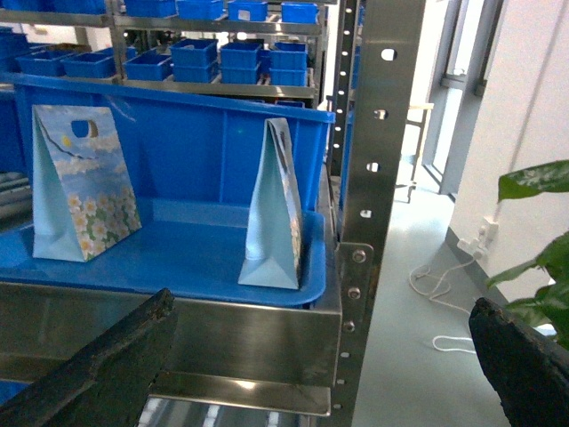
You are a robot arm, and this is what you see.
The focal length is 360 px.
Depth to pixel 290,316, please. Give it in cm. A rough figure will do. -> 27 cm
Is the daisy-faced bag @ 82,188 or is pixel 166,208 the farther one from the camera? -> pixel 166,208
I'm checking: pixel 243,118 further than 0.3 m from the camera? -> yes
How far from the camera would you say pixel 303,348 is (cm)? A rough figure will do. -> 28 cm
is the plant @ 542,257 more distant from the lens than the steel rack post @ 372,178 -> yes
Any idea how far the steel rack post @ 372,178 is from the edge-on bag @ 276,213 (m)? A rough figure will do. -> 0.11 m
